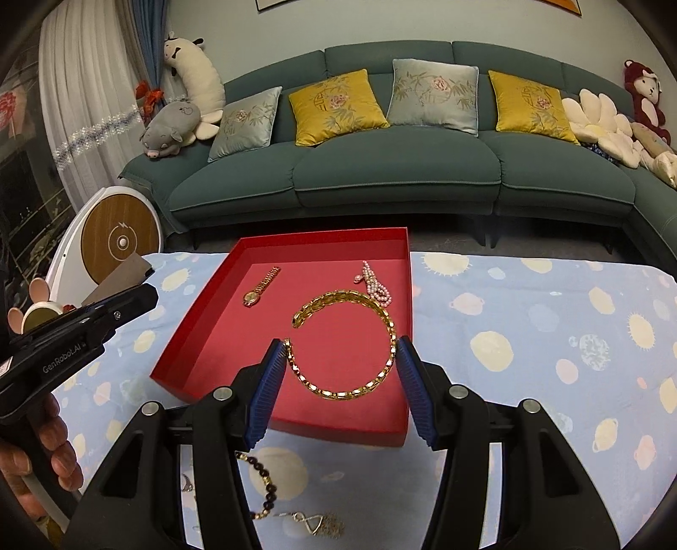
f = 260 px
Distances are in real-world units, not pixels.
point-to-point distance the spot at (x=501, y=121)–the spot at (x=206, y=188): 132 cm
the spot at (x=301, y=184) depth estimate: 86 cm
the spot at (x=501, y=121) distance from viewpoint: 83 cm
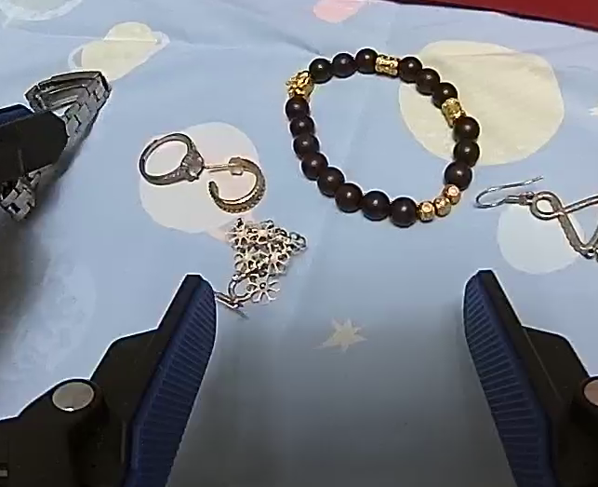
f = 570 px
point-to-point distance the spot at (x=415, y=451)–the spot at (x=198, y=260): 8 cm
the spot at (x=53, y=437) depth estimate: 7 cm
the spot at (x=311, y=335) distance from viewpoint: 15 cm
